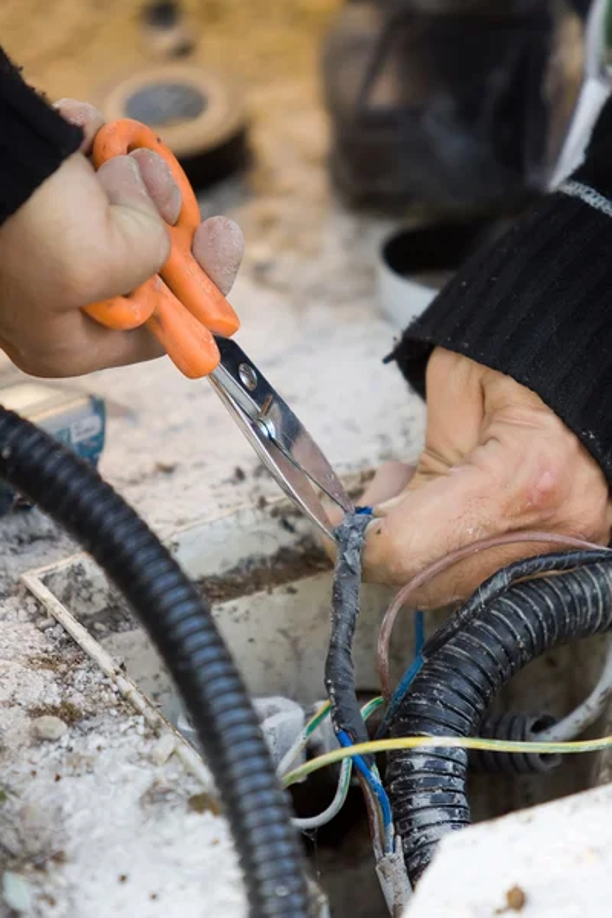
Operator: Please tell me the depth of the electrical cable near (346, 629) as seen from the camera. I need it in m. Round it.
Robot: 0.56 meters
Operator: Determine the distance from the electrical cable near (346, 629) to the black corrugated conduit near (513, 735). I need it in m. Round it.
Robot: 0.10 meters
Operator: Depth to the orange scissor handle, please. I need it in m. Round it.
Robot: 0.52 meters
